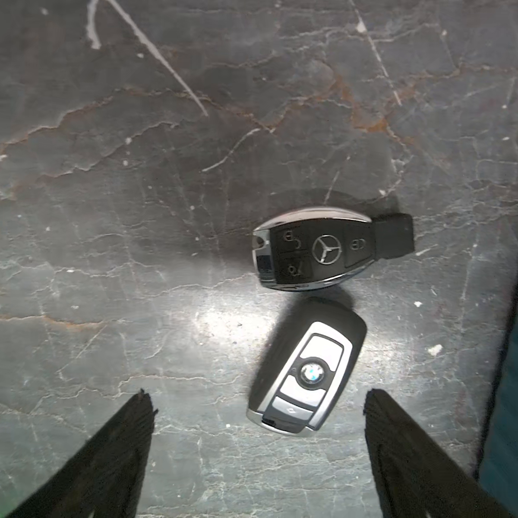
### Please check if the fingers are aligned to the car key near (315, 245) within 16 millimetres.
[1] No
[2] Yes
[1]

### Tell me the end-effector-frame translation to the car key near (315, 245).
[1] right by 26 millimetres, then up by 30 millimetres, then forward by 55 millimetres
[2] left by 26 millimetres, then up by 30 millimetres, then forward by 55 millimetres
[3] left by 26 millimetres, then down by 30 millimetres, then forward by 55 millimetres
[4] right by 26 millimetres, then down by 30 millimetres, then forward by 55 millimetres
[1]

